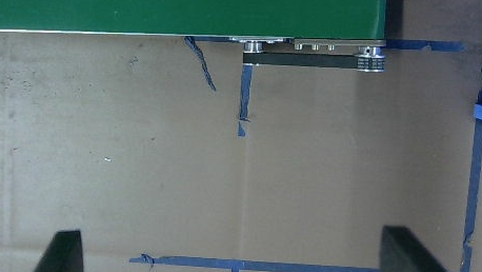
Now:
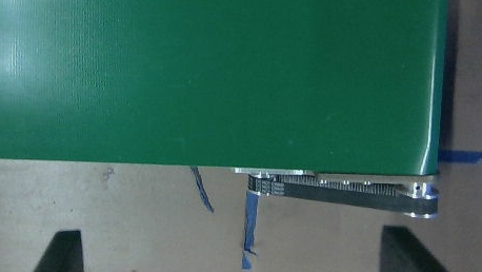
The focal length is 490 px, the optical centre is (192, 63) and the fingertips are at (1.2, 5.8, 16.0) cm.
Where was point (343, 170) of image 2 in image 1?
[313, 36]
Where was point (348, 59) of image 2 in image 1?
out of view
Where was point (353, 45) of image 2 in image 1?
out of view
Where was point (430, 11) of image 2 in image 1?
out of view
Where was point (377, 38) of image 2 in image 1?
out of view
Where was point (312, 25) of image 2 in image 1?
out of view
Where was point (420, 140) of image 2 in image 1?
[370, 13]
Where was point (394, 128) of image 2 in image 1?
[350, 3]
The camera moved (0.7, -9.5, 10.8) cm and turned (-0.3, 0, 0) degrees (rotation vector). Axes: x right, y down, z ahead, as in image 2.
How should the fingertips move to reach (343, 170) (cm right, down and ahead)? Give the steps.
Same point in image 1: (313, 36)
Lens distortion: small
With the camera's turn undone = (313, 36) rotated by (0.3, 0, 0) degrees = (313, 33)
Parallax in y = 33 − 170 = -137 px
Pixels from centre = 33 − 63 = -30 px
Depth = (focal length × move down − pixels from centre × move ahead) / parallax = (490 × (-9.5) − (-30) × 10.8) / (-137) = (-4655 − (-324)) / (-137) = -4331 / (-137) = 31.6 cm
Right of the camera = (x − centre x) × depth / focal length = (343 − 192) × 31.6 / 490 = 9.7 cm
Down from the camera = (y − centre y) × depth / focal length = (170 − 63) × 31.6 / 490 = 6.9 cm
Offset = (right, down, depth) − fingertips = (9.7, 6.9, 31.6) − (1.2, 5.8, 16.0) = (8.5, 1.1, 15.6) cm
Between the fingers? no
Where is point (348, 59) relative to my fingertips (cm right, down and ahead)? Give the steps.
Same point in image 1: out of view, so can't triangulate
Estimated depth ≈ 31.3 cm
Right of the camera = (x − centre x) × depth / focal length = (348 − 192) × 31.3 / 490 = 10.0 cm
Down from the camera = (y − centre y) × depth / focal length = (59 − 63) × 31.3 / 490 = -0.3 cm
Offset = (right, down, depth) − fingertips = (10.0, -0.3, 31.3) − (1.2, 5.8, 16.0) = (8.8, -6.1, 15.3) cm
Between the fingers? no
